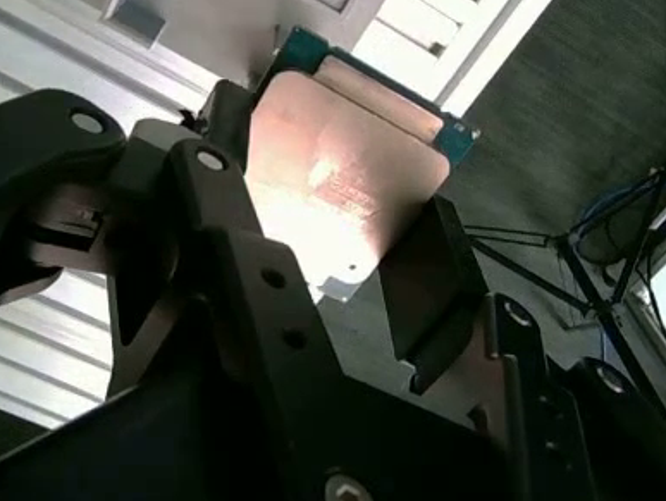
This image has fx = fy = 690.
(1) nearer the camera? the cpu at pixel <345, 173> or the spot at pixel <7, 386>
Use a full sentence.
Solution: Out of the cpu at pixel <345, 173> and the spot at pixel <7, 386>, closest to the camera is the cpu at pixel <345, 173>.
(2) Which one is closer up, the spot at pixel <221, 66> or the spot at pixel <558, 276>? Use a full sentence.
Solution: Of the two, the spot at pixel <221, 66> and the spot at pixel <558, 276>, the one nearest the camera is the spot at pixel <221, 66>.
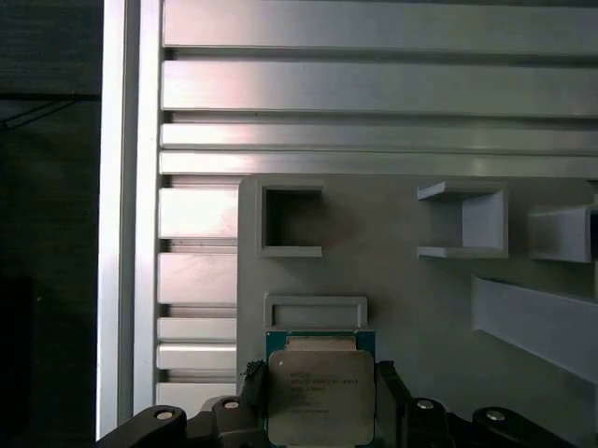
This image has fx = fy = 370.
(3) nearer the camera? the spot at pixel <471, 116> or the cpu at pixel <320, 392>
Use a full sentence.
Solution: Out of the spot at pixel <471, 116> and the cpu at pixel <320, 392>, closest to the camera is the cpu at pixel <320, 392>.
(4) Which one is closer up, the spot at pixel <93, 311> or the spot at pixel <433, 281>? Use a full sentence.
Solution: Of the two, the spot at pixel <93, 311> and the spot at pixel <433, 281>, the one nearest the camera is the spot at pixel <433, 281>.
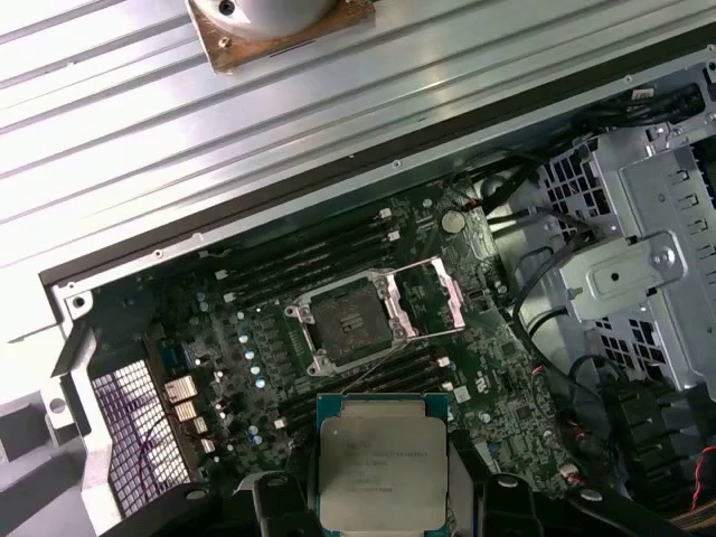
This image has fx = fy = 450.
(5) nearer the camera? the spot at pixel <698, 373> or the motherboard at pixel <223, 337>
Use a full sentence.
Solution: Out of the spot at pixel <698, 373> and the motherboard at pixel <223, 337>, closest to the camera is the spot at pixel <698, 373>.
(6) Which one is closer up, the spot at pixel <658, 278> or the spot at pixel <383, 248>? Use a full sentence.
Solution: Of the two, the spot at pixel <658, 278> and the spot at pixel <383, 248>, the one nearest the camera is the spot at pixel <658, 278>.
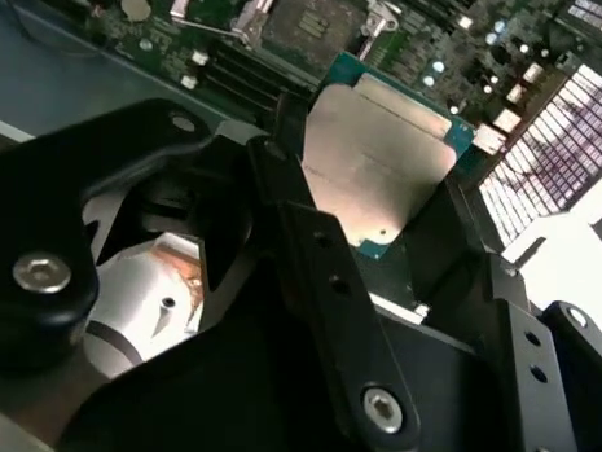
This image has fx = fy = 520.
(7) nearer the camera? the spot at pixel <422, 412> or the cpu at pixel <383, 152>
Use a full sentence.
Solution: Out of the spot at pixel <422, 412> and the cpu at pixel <383, 152>, closest to the camera is the spot at pixel <422, 412>.
(8) Which one is closer up, the spot at pixel <594, 7> or the spot at pixel <466, 167>? Use a full sentence.
Solution: Of the two, the spot at pixel <594, 7> and the spot at pixel <466, 167>, the one nearest the camera is the spot at pixel <594, 7>.
